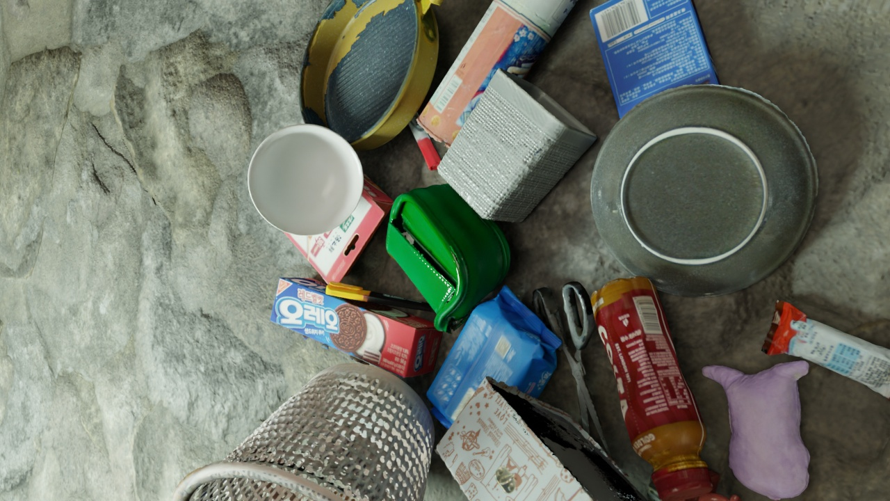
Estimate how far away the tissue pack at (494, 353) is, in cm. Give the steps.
Opposite edges: (437, 419), (539, 317)
Real size across the line of sight ≈ 13.9 cm
Apparent size = √((539 − 437)² + (419 − 317)²) = 144 px
Focal length ≈ 640 px
Depth = focal length × real size ÷ apparent size = 640 × 13.9 ÷ 144 = 61.8 cm
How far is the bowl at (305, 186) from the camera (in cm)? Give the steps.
Opposite edges: (247, 180), (364, 180)
Real size across the line of sight ≈ 12.7 cm
Apparent size = 364 − 247 = 117 px
Depth = focal length × real size ÷ apparent size = 640 × 12.7 ÷ 117 = 69.5 cm
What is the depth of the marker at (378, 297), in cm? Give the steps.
Opposite edges: (325, 287), (433, 309)
Real size across the line of sight ≈ 11.9 cm
Apparent size = √((433 − 325)² + (309 − 287)²) = 110 px
Depth = focal length × real size ÷ apparent size = 640 × 11.9 ÷ 110 = 69.2 cm
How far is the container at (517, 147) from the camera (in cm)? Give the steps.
Opposite edges: (551, 98), (465, 201)
Real size across the line of sight ≈ 12.7 cm
Apparent size = √((551 − 465)² + (201 − 98)²) = 134 px
Depth = focal length × real size ÷ apparent size = 640 × 12.7 ÷ 134 = 60.7 cm
